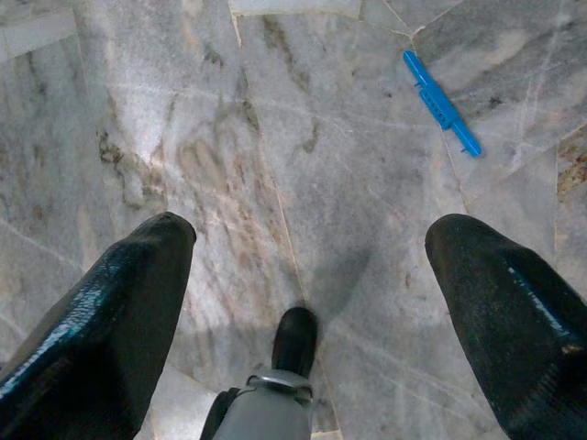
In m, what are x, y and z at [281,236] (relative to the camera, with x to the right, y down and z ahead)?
(-0.019, 0.033, 0.671)

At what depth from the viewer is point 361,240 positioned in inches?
25.88

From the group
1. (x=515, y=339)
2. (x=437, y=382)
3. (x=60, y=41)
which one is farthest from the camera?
(x=60, y=41)

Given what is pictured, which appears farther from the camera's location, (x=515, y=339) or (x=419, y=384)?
(x=419, y=384)

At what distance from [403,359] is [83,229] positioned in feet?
2.053

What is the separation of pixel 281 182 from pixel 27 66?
56.8cm

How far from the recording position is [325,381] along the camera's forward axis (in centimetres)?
64.3

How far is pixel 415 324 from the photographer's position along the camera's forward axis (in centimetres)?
64.0

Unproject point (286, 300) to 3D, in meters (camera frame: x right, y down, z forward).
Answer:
(-0.009, 0.146, 0.660)

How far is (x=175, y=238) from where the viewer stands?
86 millimetres

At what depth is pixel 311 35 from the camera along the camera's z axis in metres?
0.694

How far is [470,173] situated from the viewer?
25.55 inches

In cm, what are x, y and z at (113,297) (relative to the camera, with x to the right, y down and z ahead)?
(-3.0, 1.3, 6.2)

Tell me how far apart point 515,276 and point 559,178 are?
71.8 centimetres

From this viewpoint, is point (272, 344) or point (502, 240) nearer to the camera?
point (502, 240)

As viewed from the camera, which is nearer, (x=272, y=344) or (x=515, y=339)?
(x=515, y=339)

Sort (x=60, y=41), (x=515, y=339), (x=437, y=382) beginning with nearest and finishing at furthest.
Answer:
(x=515, y=339)
(x=437, y=382)
(x=60, y=41)

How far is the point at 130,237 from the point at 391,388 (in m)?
0.656

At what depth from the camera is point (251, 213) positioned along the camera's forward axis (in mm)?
678

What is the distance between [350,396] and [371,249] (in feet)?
0.831

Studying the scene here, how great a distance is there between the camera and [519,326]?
64 mm

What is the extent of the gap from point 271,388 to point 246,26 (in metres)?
0.648

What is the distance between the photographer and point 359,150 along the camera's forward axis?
668 mm
